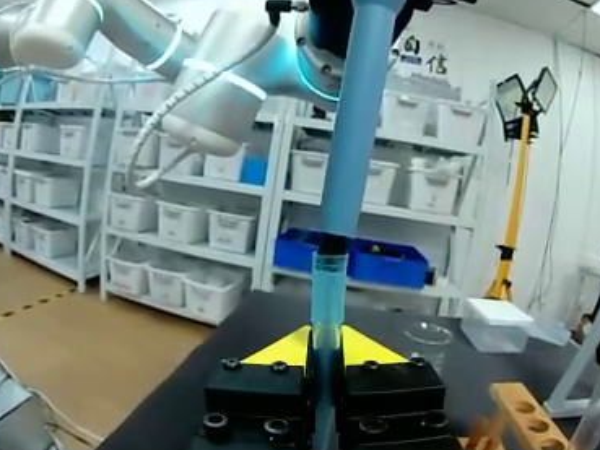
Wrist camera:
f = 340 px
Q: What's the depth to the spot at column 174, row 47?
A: 1.6 ft.
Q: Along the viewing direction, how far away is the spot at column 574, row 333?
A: 5.8 ft.
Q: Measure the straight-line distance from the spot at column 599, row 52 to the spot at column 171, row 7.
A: 12.8 ft.
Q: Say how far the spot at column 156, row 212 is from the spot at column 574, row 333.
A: 10.1 ft.
